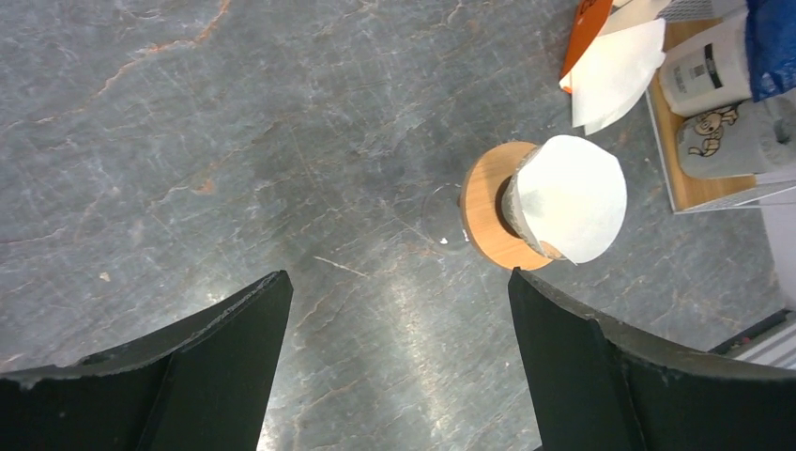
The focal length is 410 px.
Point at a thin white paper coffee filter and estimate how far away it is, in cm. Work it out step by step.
Pixel: (568, 193)
Endpoints: (550, 244), (589, 141)
Size in the image = √((589 - 550)² + (244 - 141)²) = 110 px
Physical size ≈ 8.6 cm
Distance from the camera = focal length × physical size / size in the image = 410 × 8.6 / 110 = 32.1 cm
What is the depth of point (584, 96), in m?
0.56
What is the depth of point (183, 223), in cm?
41.5
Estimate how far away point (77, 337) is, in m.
0.38
